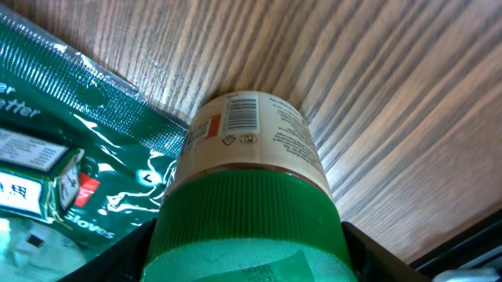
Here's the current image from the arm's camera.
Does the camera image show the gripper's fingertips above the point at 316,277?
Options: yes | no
yes
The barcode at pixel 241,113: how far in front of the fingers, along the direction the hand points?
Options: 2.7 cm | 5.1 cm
2.7 cm
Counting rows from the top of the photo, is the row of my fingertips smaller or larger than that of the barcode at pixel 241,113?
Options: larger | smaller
larger
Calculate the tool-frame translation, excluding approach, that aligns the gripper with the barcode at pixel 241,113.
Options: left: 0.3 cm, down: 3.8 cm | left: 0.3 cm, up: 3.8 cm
left: 0.3 cm, up: 3.8 cm
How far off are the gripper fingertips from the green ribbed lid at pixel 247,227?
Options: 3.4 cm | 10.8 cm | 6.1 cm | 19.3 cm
3.4 cm
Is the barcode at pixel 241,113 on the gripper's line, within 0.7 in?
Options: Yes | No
No
